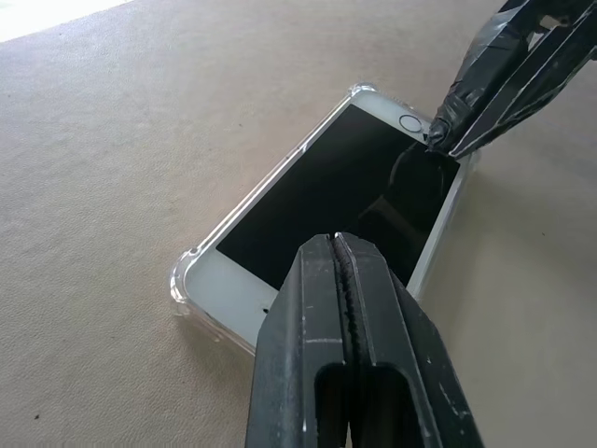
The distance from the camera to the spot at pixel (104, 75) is 5.9 inches.
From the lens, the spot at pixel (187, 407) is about 3.5 inches away.
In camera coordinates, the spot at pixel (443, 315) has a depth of 4.7 inches.
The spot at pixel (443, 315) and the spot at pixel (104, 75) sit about 6.2 inches from each other.
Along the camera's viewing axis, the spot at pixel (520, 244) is 5.7 inches out.
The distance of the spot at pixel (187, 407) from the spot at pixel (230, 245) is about 2.1 inches.
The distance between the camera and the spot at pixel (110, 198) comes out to 4.7 inches.
